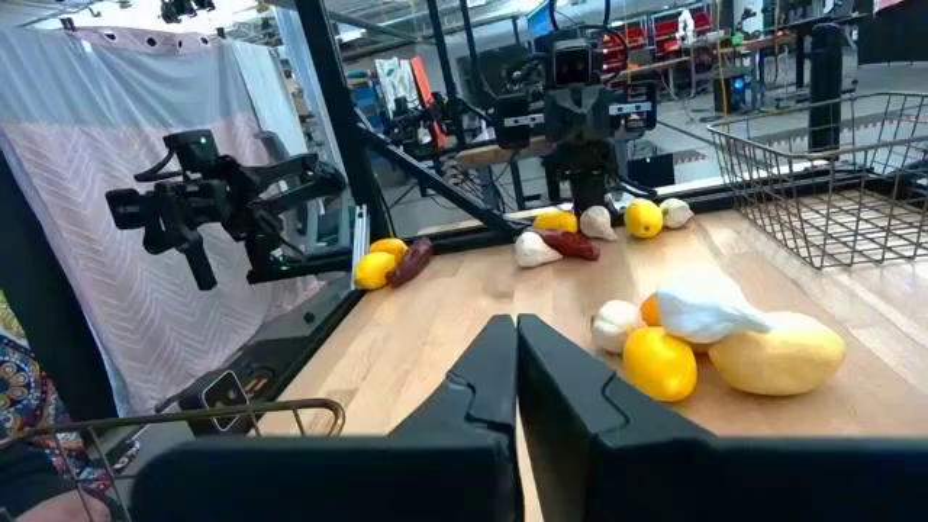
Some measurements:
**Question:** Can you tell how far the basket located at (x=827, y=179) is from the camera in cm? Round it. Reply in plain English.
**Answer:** 66 cm.

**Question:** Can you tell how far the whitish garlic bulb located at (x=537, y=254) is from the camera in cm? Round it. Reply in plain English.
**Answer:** 64 cm.

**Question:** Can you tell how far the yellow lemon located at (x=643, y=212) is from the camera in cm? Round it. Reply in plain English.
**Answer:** 65 cm.

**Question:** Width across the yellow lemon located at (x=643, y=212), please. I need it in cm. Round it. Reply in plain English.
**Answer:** Around 5 cm, I'd say.

